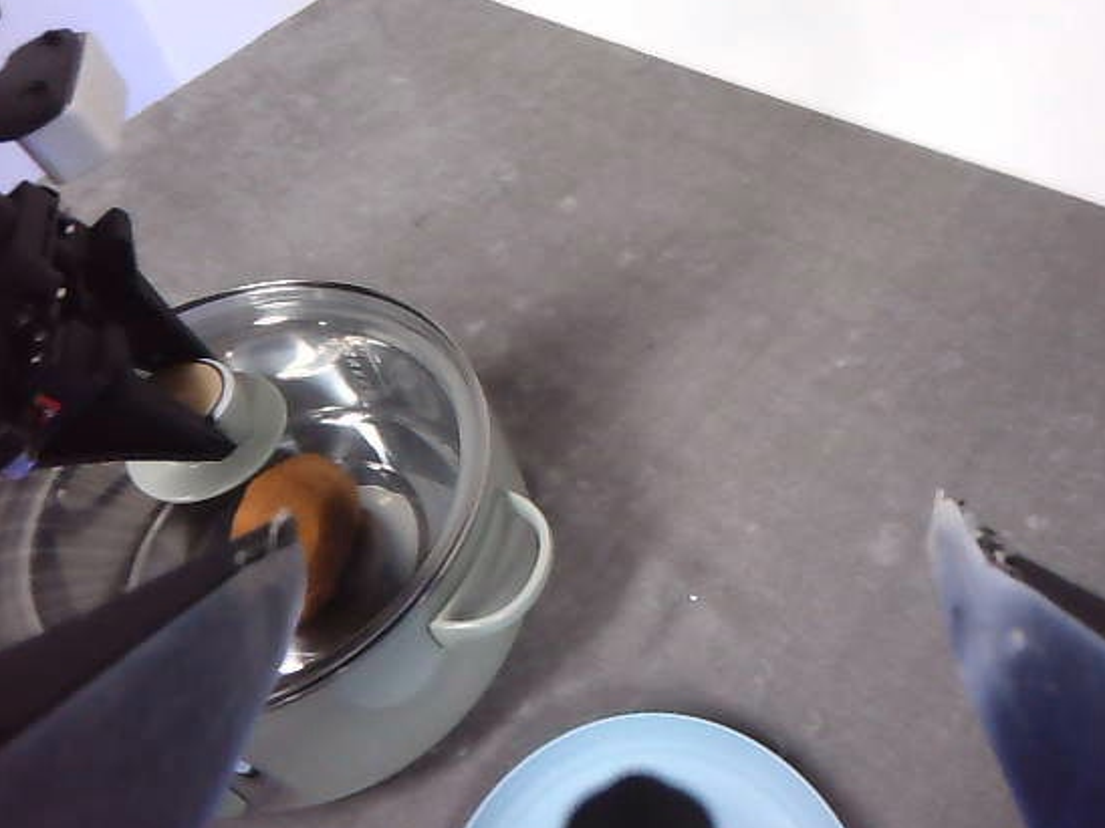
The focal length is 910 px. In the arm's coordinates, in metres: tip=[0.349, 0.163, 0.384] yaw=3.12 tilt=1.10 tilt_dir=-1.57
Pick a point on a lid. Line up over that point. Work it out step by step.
Lid: pixel (367, 409)
Spot straight below the gripper: below the image
Gap right in the image ~ -0.157 m
Gap up in the image ~ 0.261 m
Image right, in the arm's axes = (cos(yaw), sin(yaw)) = (cos(3.12), sin(3.12)) = (-1.000, 0.022)
Image up, in the arm's axes = (-sin(yaw), cos(yaw)) = (-0.022, -1.000)
Move = gap right * image right + gap up * image up = -0.157 * (-1.000, 0.022) + 0.261 * (-0.022, -1.000) = (0.151, -0.264) m
Target = tip + move = (0.349, 0.163) + (0.151, -0.264) = (0.500, -0.101) m
Length of the move = sqrt(0.151**2 + (-0.264)**2) = 0.304 m
Lined up before moving (within 0.02 m)? 0.304 >= 0.02, so no
